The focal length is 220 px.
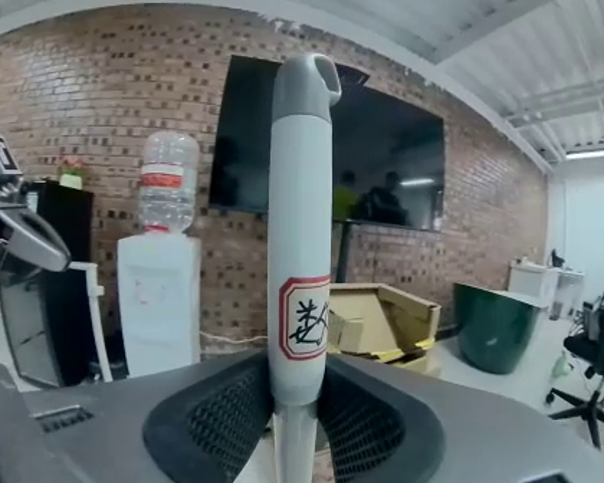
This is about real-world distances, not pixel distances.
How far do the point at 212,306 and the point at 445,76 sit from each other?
9.816 feet

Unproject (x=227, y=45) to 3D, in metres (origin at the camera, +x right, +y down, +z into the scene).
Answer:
(-0.495, -1.317, 1.102)

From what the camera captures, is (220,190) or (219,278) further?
(219,278)

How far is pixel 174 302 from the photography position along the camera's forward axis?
2.723 feet

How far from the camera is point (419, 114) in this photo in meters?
1.080

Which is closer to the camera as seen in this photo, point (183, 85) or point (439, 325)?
point (183, 85)

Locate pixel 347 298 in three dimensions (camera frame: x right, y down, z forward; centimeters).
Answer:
(16.4, 20.7, 76.9)

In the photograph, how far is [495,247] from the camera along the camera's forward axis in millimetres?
2160

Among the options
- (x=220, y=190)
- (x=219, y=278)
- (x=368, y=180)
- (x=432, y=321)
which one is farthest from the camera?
(x=219, y=278)

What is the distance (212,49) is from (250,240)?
1.314 m

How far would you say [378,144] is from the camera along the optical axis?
3.361 ft

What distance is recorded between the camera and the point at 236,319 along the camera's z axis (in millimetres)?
1334

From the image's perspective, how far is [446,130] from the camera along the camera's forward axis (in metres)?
1.731

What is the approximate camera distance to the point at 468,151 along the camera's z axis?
1.857 m

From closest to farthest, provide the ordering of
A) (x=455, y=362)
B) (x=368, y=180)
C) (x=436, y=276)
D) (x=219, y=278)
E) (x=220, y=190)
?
1. (x=220, y=190)
2. (x=368, y=180)
3. (x=219, y=278)
4. (x=455, y=362)
5. (x=436, y=276)

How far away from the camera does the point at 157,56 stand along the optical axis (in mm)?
972

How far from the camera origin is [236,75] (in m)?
0.807

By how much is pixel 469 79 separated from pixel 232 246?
10.751 ft

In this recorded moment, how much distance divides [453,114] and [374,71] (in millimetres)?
1014

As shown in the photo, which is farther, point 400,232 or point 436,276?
point 436,276

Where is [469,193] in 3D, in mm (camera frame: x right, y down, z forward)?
(1735, -485, 1899)

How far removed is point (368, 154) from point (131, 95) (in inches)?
57.70

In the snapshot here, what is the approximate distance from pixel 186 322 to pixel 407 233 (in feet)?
5.393
